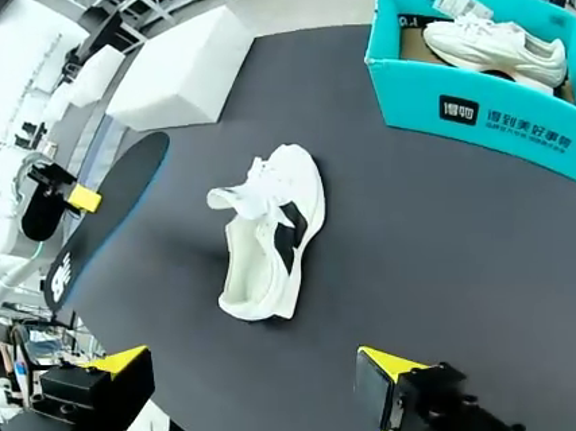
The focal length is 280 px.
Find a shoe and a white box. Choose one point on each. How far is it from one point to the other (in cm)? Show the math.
Shoe: pixel (278, 206), depth ≈ 39.8 cm
White box: pixel (178, 80), depth ≈ 51.2 cm
Offset across the image ≈ 35.9 cm
Depth offset = 51.2 - 39.8 = 11.4 cm
Distance = √(offset across the image² + depth offset²) = √(35.9² + 11.4²) = 37.7 cm
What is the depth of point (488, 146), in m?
0.302
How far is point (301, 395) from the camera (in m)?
0.402
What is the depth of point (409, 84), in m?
0.284
